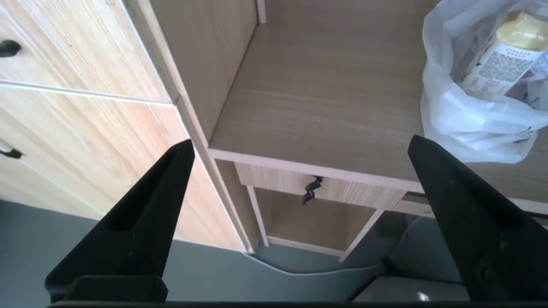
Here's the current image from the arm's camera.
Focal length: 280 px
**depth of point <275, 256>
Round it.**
96 centimeters

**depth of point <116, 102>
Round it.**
32 centimeters

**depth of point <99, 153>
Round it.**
45 centimeters

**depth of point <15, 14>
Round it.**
24 centimeters

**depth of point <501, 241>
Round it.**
8 centimeters

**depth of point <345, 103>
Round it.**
44 centimeters

